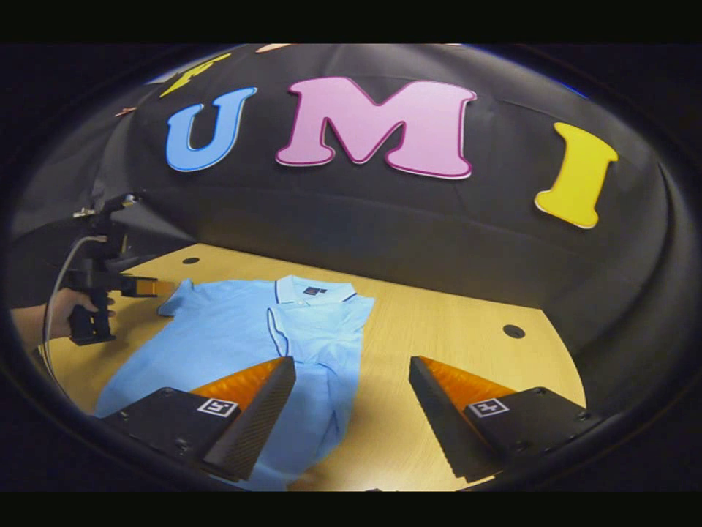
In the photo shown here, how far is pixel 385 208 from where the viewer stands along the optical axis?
17.30 inches

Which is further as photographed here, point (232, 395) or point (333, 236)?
point (333, 236)

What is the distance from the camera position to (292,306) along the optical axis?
41.4cm

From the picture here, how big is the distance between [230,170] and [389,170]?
15.90 inches

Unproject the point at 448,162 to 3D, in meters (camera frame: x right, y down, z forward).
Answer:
(0.179, -0.219, 0.337)

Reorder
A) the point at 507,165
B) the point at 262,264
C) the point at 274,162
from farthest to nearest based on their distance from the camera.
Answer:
the point at 262,264 → the point at 274,162 → the point at 507,165

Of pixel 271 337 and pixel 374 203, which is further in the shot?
pixel 374 203

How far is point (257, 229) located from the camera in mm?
570

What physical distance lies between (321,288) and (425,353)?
0.281 meters

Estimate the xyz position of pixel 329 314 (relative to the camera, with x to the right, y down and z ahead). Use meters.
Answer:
(-0.040, 0.107, 0.404)

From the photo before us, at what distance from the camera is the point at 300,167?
1.390ft

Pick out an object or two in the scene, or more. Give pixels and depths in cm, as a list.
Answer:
- table [468,344]: 35.0 cm
- spread sleeve [176,301]: 34.8 cm
- shirt [227,329]: 31.3 cm
- folded sleeve [322,329]: 36.1 cm

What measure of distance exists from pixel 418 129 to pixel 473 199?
18.6cm

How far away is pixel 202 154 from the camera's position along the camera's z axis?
43.9cm

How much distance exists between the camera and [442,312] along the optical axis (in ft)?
1.474

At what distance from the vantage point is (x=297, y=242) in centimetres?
56.2

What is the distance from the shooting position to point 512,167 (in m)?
0.291

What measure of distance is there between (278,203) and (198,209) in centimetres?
35.4
